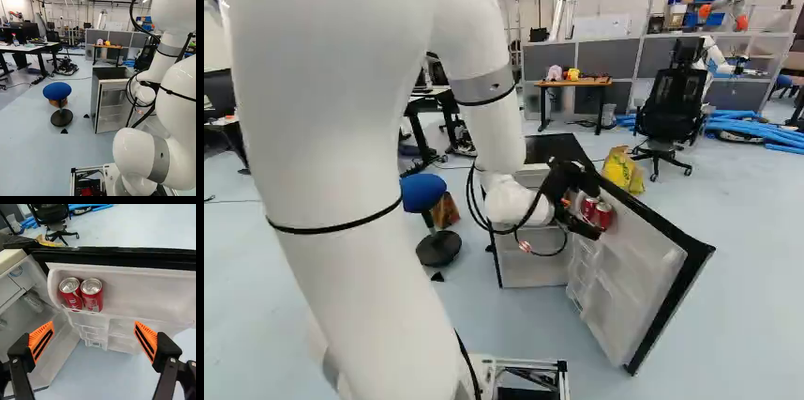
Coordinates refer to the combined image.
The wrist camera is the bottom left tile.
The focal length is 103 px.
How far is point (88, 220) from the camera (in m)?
2.279
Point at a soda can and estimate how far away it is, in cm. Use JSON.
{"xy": [92, 296], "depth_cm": 24.7}
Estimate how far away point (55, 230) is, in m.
1.824
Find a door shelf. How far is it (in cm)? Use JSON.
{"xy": [149, 294], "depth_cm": 27.1}
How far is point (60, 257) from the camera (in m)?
0.238
